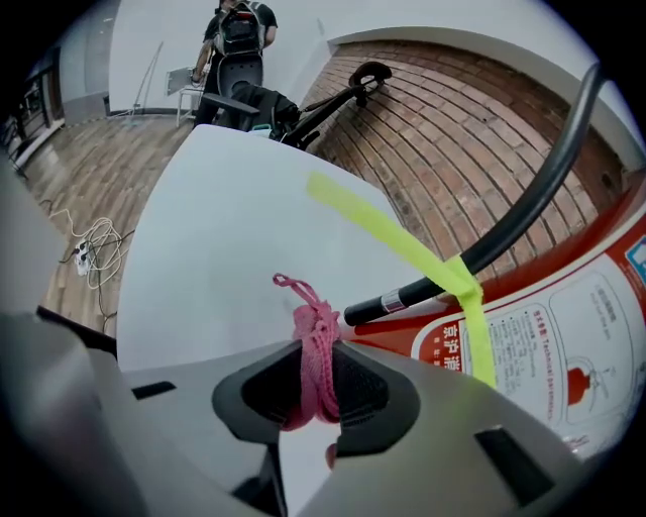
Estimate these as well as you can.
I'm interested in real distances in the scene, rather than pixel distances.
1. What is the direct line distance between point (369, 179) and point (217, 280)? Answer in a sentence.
The distance is about 67.0 centimeters.
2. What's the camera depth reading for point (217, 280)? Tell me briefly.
Around 13.4 centimeters.
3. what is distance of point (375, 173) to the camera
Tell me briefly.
Looks like 55.6 centimeters.
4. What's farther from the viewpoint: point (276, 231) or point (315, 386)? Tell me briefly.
Point (276, 231).
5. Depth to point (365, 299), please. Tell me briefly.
About 23.2 centimeters from the camera.
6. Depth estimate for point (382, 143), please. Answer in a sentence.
I'd say 51.9 centimeters.
